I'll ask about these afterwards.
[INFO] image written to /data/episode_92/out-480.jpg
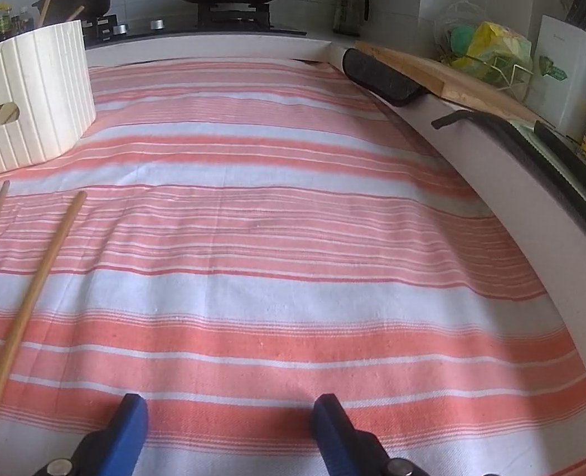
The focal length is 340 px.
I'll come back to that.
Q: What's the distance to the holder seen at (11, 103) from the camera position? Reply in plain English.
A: That's 20.1 cm.
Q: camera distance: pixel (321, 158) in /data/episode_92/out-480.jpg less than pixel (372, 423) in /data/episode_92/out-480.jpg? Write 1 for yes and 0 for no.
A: 0
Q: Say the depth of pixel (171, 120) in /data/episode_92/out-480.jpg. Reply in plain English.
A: 30.3 cm, roughly.
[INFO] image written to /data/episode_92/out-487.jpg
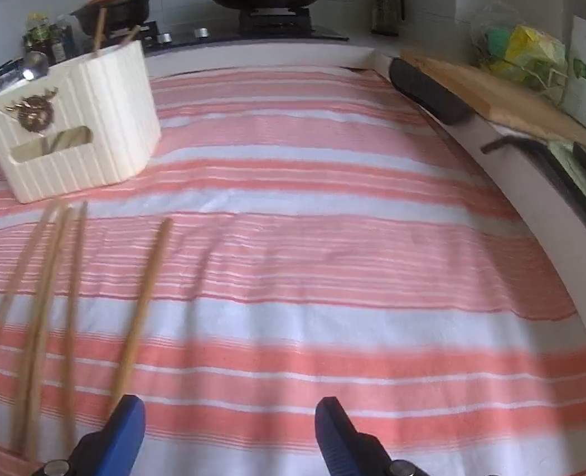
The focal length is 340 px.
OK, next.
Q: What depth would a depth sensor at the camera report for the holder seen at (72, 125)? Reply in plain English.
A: I'd estimate 24.8 cm.
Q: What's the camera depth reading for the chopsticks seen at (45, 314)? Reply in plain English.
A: Close to 17.2 cm.
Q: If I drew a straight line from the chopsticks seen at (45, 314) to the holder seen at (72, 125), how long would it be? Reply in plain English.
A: It comes to 17.4 cm.
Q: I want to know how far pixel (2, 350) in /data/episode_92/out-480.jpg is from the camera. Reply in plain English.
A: I'd estimate 10.7 cm.
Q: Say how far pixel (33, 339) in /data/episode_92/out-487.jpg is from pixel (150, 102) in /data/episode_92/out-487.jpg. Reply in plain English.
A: Somewhere around 27.7 cm.
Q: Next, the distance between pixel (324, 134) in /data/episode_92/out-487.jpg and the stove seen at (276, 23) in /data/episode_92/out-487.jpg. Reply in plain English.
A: approx 62.6 cm
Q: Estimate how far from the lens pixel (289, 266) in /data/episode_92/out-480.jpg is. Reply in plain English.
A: The camera is 17.0 cm from pixel (289, 266) in /data/episode_92/out-480.jpg.
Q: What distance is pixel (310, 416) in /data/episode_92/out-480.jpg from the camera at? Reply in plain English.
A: Roughly 11.1 cm.
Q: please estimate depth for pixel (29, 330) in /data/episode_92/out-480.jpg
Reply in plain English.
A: It's 11.9 cm away.
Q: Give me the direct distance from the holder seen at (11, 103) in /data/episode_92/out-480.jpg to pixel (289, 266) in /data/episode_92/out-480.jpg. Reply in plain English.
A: Looks like 26.5 cm.
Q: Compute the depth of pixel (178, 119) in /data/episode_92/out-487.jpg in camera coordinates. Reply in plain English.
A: Roughly 41.4 cm from the viewpoint.
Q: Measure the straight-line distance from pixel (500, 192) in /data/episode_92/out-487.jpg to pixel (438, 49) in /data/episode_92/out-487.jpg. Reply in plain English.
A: About 63.6 cm apart.
